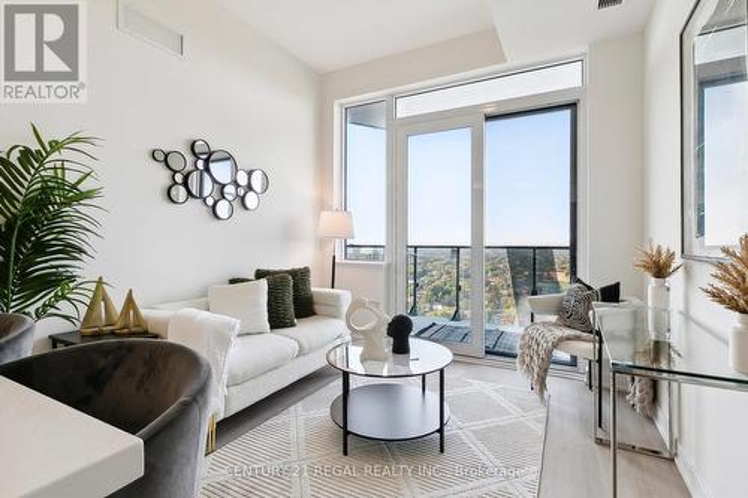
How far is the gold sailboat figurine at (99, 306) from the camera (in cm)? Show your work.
Edge pixels: (103, 278), (83, 334)
Actual size ≈ 34.3 cm
Size in pixels = √((103 - 83)² + (334 - 278)²) = 59 px
Focal length ≈ 370 px
Distance = focal length · actual size / size in pixels = 370 · 34.3 / 59 = 215.1 cm
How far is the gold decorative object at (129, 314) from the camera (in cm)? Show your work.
Edge pixels: (131, 288), (131, 334)
Actual size ≈ 26.5 cm
Size in pixels = 334 - 288 = 46 px
Distance = focal length · actual size / size in pixels = 370 · 26.5 / 46 = 213.2 cm
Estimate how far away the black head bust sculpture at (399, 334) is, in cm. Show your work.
Edge pixels: (401, 314), (396, 354)
Actual size ≈ 25.2 cm
Size in pixels = √((401 - 396)² + (354 - 314)²) = 40 px
Distance = focal length · actual size / size in pixels = 370 · 25.2 / 40 = 233.1 cm
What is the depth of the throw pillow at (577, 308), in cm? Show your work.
Edge pixels: (579, 283), (579, 331)
Actual size ≈ 34.0 cm
Size in pixels = 331 - 283 = 48 px
Distance = focal length · actual size / size in pixels = 370 · 34.0 / 48 = 262.1 cm
